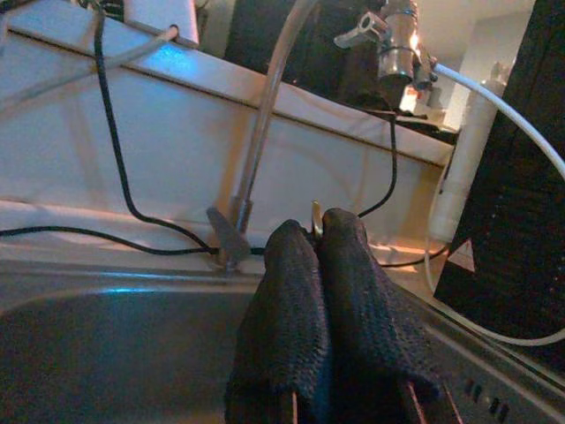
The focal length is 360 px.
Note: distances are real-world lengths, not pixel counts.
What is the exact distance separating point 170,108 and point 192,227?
0.14 m

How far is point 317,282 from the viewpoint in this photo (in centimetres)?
7.1

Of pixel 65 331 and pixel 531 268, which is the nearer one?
pixel 65 331

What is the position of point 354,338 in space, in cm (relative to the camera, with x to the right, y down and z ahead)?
(1.1, 2.1, 5.9)

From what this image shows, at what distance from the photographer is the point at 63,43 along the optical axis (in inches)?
12.50

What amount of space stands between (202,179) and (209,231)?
2.59 inches

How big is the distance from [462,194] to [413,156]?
10.3cm

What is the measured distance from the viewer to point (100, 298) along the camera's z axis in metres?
0.32

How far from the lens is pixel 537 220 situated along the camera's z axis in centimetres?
40.5

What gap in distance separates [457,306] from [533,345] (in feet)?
0.31

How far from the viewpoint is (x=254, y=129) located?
0.39 metres

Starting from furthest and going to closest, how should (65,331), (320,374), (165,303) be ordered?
(165,303)
(65,331)
(320,374)

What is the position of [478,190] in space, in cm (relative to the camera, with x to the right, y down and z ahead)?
(25.8, -2.9, 47.5)

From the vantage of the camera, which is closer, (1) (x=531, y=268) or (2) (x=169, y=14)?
(2) (x=169, y=14)

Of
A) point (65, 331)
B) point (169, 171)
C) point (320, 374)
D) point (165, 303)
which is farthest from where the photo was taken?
point (169, 171)

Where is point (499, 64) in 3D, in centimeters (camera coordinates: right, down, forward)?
(29.9, -20.6, 49.4)

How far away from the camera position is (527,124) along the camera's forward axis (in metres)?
0.28

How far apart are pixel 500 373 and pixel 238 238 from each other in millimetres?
304

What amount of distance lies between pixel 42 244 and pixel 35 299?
3.80 inches

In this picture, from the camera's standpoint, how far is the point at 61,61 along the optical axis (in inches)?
13.00

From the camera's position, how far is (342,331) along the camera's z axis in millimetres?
61

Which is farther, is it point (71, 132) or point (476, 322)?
point (476, 322)

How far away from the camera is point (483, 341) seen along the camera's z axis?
414 mm
